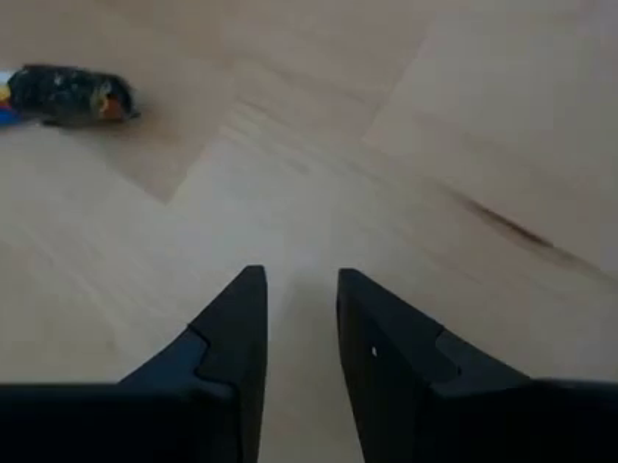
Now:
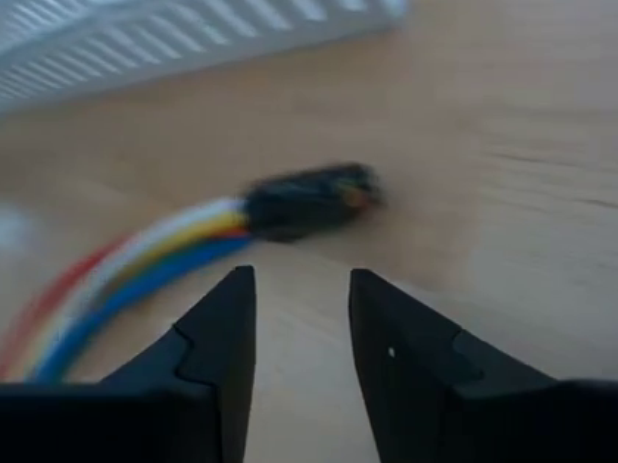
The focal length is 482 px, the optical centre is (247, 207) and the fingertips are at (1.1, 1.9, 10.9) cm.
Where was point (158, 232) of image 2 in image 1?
out of view
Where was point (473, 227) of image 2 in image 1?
[204, 155]
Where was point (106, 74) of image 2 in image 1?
out of view
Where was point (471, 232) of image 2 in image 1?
[201, 160]
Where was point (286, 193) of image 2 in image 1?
[49, 85]
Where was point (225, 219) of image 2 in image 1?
out of view
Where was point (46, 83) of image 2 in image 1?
out of view
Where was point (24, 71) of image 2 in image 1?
out of view
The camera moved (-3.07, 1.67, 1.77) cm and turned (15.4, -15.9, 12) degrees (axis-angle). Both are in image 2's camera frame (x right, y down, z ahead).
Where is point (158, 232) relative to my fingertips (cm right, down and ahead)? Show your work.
In image 1: out of view, so can't triangulate
Estimated depth ≈ 18.8 cm
Right of the camera = (x - centre x) × depth / focal length = (158 - 247) × 18.8 / 482 = -3.5 cm
Down from the camera = (y - centre y) × depth / focal length = (232 - 207) × 18.8 / 482 = 1.0 cm
From the fingertips = (right, down, depth) - fingertips = (-3.5, 1.0, 18.8) - (1.1, 1.9, 10.9) = (-4.6, -0.9, 7.9) cm
If I closed now, would that point be between the fingertips? no
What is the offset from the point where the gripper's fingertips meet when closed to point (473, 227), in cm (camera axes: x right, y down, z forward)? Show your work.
In image 1: (204, 155)
Lens distortion: small
Without the rotation = (204, 155) rotated by (-15.4, 15.9, -12) degrees = (343, 281)
Disparity in x = 343 - 473 = -130 px
Pixels from centre = 343 - 247 = 96 px
Depth = (focal length × move right - pixels from centre × move ahead) / disparity = (482 × (-3.07) - 96 × 1.77) / (-130) = (-1479.74 - 169.92) / (-130) = -1649.66 / (-130) = 12.7 cm
Right of the camera = (x - centre x) × depth / focal length = (473 - 247) × 12.7 / 482 = 6.0 cm
Down from the camera = (y - centre y) × depth / focal length = (227 - 207) × 12.7 / 482 = 0.5 cm
From the fingertips = (right, down, depth) - fingertips = (6.0, 0.5, 12.7) - (1.1, 1.9, 10.9) = (4.9, -1.4, 1.8) cm
If I closed now, would that point be between the fingertips? no
